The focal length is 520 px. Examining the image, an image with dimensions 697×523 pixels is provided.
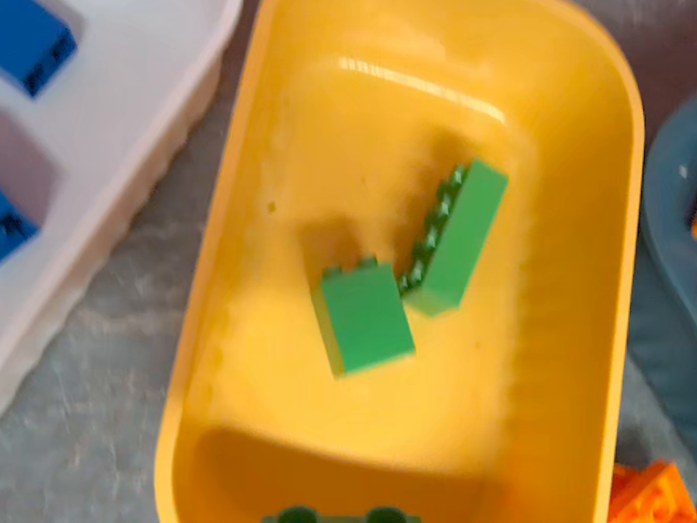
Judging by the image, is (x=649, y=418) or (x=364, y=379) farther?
(x=649, y=418)

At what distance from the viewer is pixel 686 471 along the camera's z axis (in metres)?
0.273

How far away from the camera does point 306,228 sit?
253 mm

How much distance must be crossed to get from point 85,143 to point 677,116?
0.259 m

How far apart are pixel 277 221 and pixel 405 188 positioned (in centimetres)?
6.7

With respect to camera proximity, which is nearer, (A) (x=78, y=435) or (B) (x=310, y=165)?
(A) (x=78, y=435)

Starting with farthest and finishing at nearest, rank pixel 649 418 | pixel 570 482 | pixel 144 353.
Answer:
1. pixel 649 418
2. pixel 144 353
3. pixel 570 482

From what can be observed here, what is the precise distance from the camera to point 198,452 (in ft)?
0.681

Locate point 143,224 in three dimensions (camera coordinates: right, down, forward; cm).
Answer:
(-9.4, -1.5, 24.1)

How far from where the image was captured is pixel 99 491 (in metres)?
0.211

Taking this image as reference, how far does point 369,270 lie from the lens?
0.726ft

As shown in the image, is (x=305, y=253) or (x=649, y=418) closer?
(x=305, y=253)

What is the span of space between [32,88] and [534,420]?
0.262m

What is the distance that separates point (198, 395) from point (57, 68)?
0.505 ft

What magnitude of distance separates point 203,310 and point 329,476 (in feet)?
0.328

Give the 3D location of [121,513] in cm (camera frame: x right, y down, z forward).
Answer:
(-9.7, 10.0, 21.1)

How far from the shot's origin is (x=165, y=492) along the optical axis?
157mm

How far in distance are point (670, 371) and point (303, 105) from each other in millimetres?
213

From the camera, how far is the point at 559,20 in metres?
0.237

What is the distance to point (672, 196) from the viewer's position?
0.996ft

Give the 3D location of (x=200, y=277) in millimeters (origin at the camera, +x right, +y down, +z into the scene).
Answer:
(-50, 6, 177)

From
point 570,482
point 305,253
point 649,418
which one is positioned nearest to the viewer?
point 570,482

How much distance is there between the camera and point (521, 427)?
0.794 ft
